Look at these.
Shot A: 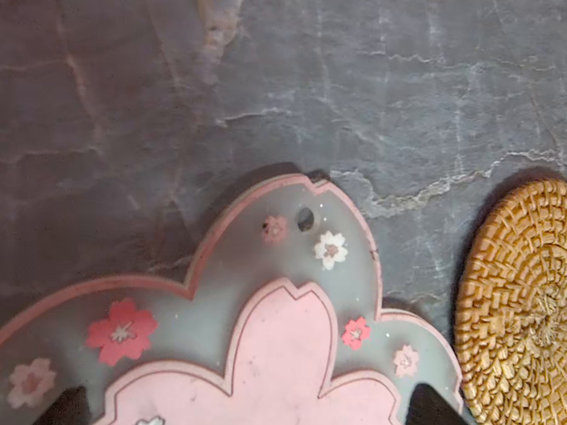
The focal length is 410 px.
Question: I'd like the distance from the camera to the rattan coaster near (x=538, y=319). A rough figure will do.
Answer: Approximately 19 cm.

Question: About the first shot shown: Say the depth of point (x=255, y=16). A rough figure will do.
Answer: The camera is 12 cm from point (x=255, y=16).

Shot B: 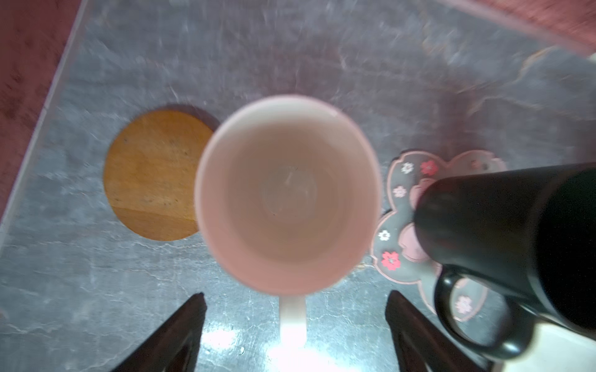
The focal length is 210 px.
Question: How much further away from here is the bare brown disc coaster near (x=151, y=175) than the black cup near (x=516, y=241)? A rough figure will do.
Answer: Around 8 cm deeper.

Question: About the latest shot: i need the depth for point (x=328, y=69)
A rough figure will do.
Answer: Looks like 21 cm.

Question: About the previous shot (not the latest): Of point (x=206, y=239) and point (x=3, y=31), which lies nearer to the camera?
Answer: Point (x=3, y=31) is in front.

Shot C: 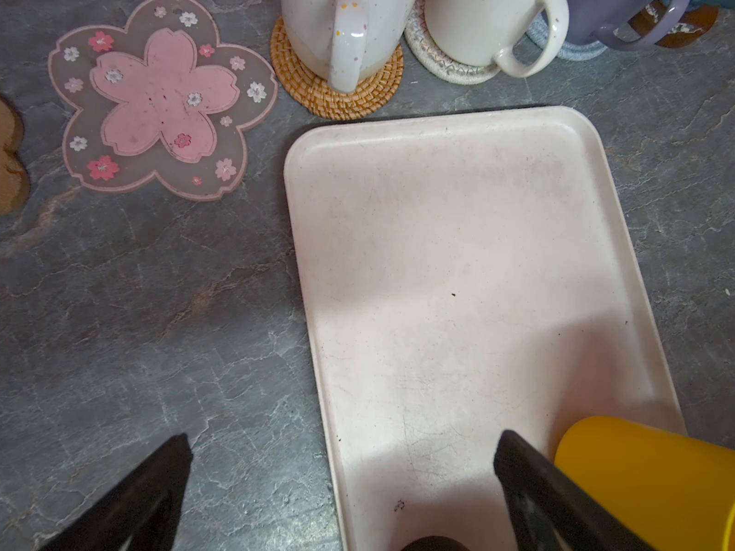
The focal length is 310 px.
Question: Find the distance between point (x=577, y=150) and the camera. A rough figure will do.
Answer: Depth: 29 cm.

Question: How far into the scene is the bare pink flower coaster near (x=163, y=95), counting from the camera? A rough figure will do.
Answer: The depth is 21 cm.

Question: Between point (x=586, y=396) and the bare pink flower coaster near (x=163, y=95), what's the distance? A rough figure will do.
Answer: That's roughly 38 cm.

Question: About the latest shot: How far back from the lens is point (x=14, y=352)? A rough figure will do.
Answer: It's 17 cm away.

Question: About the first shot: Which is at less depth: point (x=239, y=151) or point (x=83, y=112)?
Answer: Point (x=83, y=112), it seems.

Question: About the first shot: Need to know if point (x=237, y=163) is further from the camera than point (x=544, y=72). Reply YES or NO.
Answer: NO

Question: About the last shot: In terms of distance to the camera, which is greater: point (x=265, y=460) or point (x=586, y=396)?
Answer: I think point (x=586, y=396).

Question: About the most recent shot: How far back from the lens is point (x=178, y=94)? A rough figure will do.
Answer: 22 cm.

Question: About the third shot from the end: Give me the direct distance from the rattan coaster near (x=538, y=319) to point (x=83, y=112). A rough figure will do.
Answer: Around 19 cm.

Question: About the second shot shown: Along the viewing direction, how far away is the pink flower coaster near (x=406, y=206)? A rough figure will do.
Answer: The camera is 20 cm from the pink flower coaster near (x=406, y=206).

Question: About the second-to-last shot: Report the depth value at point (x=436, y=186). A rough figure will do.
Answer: Maybe 19 cm.

